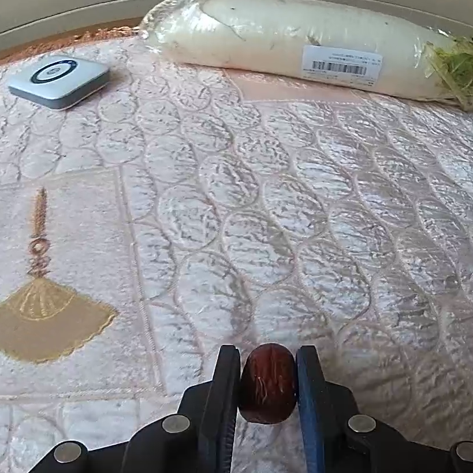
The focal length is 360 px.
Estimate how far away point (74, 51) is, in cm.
27.4
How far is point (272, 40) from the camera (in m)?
0.22
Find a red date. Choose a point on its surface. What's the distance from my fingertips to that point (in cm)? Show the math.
Where the fingertips would meet: pixel (264, 366), depth ≈ 13.1 cm
Red date: pixel (268, 379), depth ≈ 10.9 cm
Forward = object depth - fingertip depth = 10.9 - 13.1 = -2.2 cm
Right of the fingertips ≈ 0.1 cm
Down from the fingertips ≈ -0.1 cm
Distance = √(forward² + right² + down²) = √((-2.2)² + 0.1² + (-0.1)²) = 2.2 cm
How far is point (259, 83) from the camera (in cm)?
24.7
